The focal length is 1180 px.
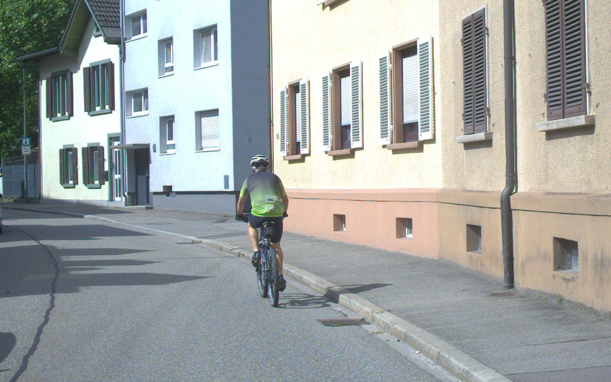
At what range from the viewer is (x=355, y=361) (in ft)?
31.9

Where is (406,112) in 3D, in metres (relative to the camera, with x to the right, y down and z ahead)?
(1.63, -1.26, 19.02)

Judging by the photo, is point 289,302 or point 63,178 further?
point 63,178

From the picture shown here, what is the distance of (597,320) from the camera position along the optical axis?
10573 millimetres

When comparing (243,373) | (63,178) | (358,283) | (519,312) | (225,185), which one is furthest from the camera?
(63,178)

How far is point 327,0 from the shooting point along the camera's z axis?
23022 millimetres

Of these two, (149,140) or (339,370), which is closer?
(339,370)

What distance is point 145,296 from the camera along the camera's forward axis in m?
14.6

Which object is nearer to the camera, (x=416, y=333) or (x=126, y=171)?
(x=416, y=333)

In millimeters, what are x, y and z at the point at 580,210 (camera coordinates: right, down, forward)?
(2607, 180, 11165)

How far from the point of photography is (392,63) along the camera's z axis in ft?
64.0

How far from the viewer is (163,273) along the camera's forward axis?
18.0 meters

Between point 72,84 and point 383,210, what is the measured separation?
3440 centimetres

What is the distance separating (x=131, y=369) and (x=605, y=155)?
4.77 metres

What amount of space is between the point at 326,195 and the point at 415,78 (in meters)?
5.05

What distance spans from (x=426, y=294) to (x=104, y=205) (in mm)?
34005

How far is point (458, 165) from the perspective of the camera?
16661 mm

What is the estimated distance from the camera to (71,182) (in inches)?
2059

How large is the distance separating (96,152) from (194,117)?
9611 mm

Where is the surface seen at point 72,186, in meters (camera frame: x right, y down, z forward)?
(-10.36, -0.19, 52.32)

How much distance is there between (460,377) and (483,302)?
3.50 metres

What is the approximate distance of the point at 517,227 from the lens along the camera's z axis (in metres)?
13.3

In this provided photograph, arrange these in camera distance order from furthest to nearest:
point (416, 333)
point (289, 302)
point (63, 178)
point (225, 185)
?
point (63, 178), point (225, 185), point (289, 302), point (416, 333)
